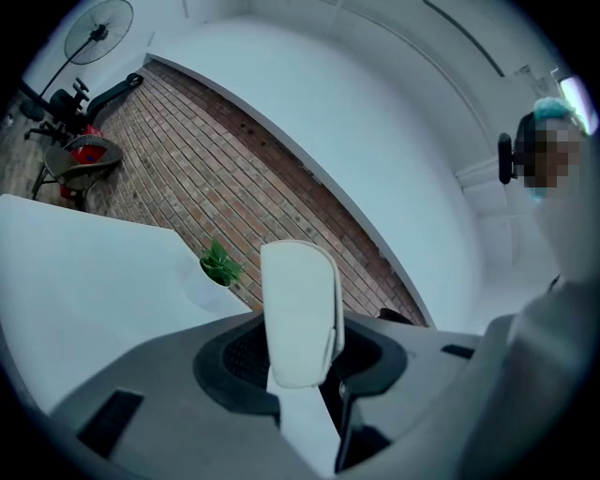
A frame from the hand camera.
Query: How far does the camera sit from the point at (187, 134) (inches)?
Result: Looks like 24.3 in.
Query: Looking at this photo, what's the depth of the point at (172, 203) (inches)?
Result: 23.6 in, roughly.
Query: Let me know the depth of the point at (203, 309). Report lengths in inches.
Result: 12.7 in or so.
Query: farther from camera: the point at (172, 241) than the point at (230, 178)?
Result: No.
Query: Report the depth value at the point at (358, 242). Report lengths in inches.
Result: The point at (358, 242) sits about 32.1 in away.
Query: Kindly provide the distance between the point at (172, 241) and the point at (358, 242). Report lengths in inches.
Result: About 36.2 in apart.
